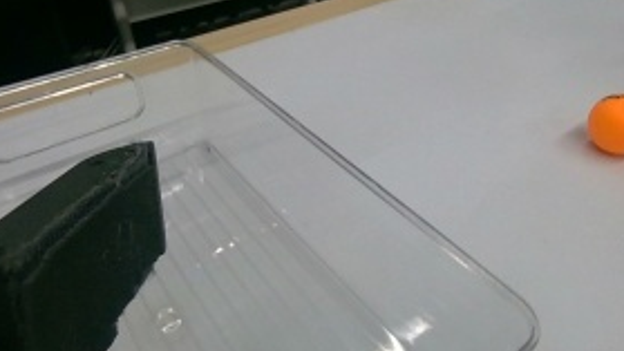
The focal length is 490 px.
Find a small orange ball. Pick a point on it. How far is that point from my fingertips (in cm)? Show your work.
Where the fingertips would meet: pixel (397, 159), depth ~ 11.4 cm
Small orange ball: pixel (620, 124), depth ~ 31.2 cm
Ahead = object depth - fingertip depth = 31.2 - 11.4 = 19.8 cm
Right of the fingertips ~ 16.2 cm
Down from the fingertips ~ -1.0 cm
Straight-line distance = sqrt(ahead**2 + right**2 + down**2) = sqrt(19.8**2 + 16.2**2 + (-1.0)**2) = 25.6 cm
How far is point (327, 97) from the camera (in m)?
0.40
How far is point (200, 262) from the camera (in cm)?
25.6
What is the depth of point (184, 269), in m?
0.25
